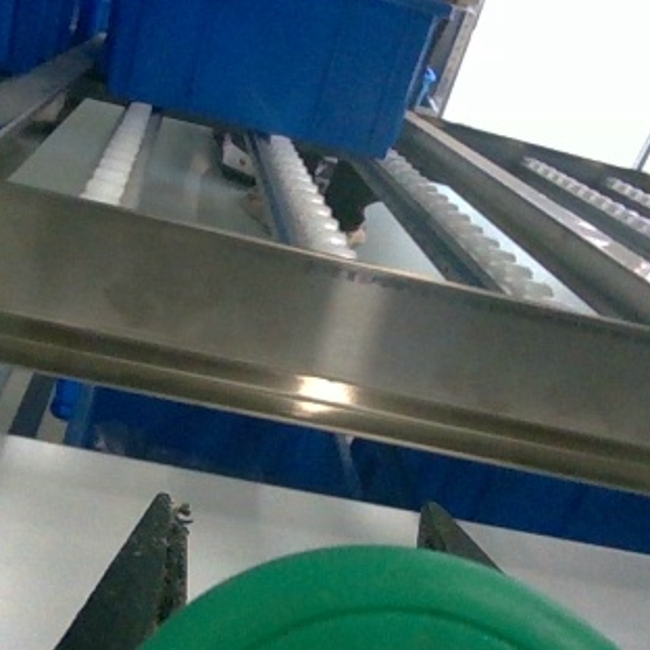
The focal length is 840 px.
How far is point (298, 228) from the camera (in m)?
0.60
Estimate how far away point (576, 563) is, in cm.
54.4
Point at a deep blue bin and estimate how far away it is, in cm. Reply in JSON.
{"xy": [201, 38], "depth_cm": 86.1}
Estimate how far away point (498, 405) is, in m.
0.46
